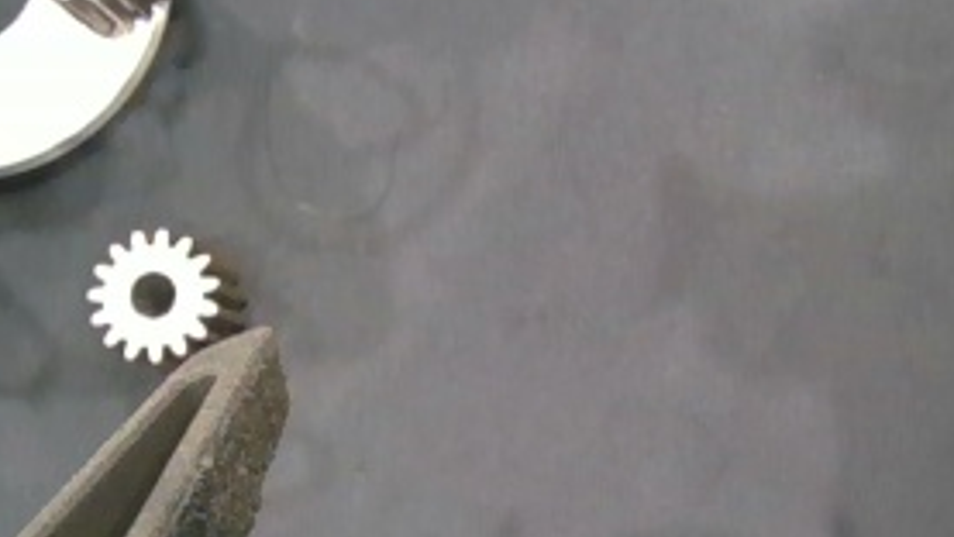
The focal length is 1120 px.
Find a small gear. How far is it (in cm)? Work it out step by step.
Pixel: (170, 304)
Edge pixels: (103, 326), (211, 265)
Size in the image = sqrt((211 - 103)**2 + (326 - 265)**2) = 124 px
Real size ~ 3.9 cm
Depth = focal length * real size / size in the image = 1120 * 3.9 / 124 = 35.2 cm
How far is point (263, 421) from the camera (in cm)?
12.3
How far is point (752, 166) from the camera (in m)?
0.369
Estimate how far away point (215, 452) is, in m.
0.106
